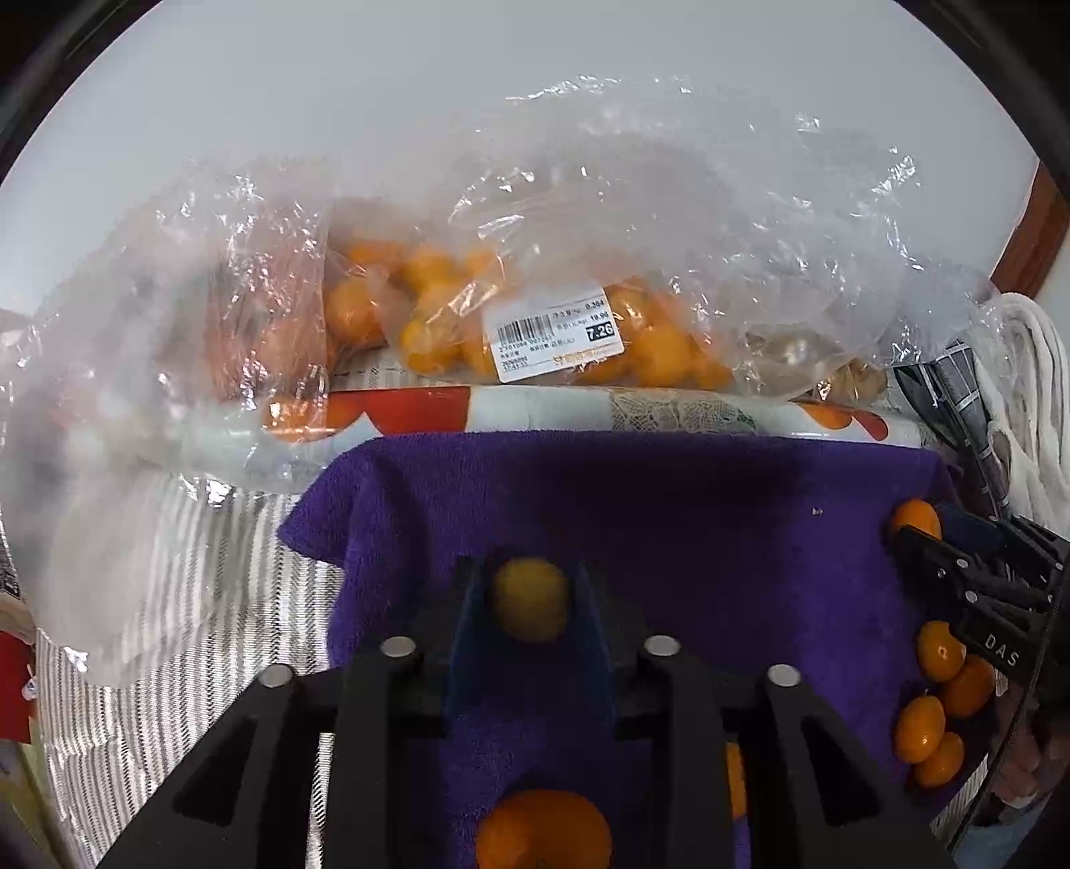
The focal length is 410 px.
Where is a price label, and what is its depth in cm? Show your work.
Pixel: (558, 333)
Edge pixels: (489, 350), (613, 314)
Apparent size = √((613 − 489)² + (350 − 314)²) = 129 px
True size ≈ 5.8 cm
Distance from the camera = focal length × true size / apparent size = 410 × 5.8 / 129 = 18.4 cm
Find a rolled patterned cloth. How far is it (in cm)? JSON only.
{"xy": [535, 408], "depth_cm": 14.9}
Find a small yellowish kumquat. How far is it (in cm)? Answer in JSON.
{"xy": [527, 598], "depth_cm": 11.0}
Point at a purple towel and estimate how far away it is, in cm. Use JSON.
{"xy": [669, 522], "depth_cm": 15.1}
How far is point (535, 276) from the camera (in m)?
0.168
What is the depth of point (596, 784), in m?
0.104
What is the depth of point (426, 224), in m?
0.170
